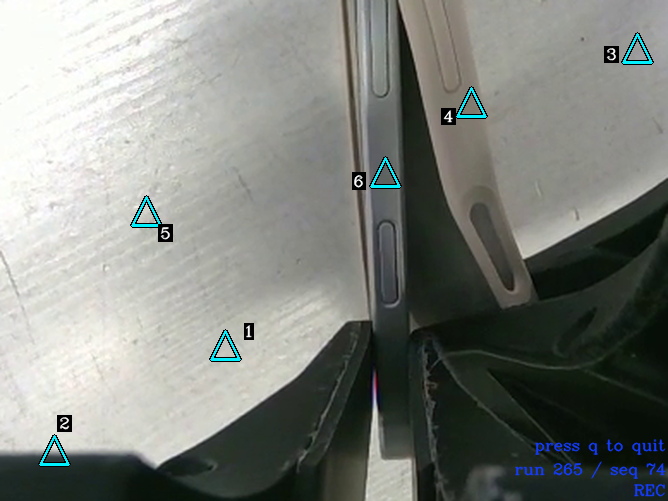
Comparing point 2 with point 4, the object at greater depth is point 2.
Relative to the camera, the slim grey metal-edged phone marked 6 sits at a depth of 0.145m.
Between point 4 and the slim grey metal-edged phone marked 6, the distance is 0.023m.
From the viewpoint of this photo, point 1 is 0.209m away.
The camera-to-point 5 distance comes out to 0.194m.
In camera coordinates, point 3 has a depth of 0.199m.
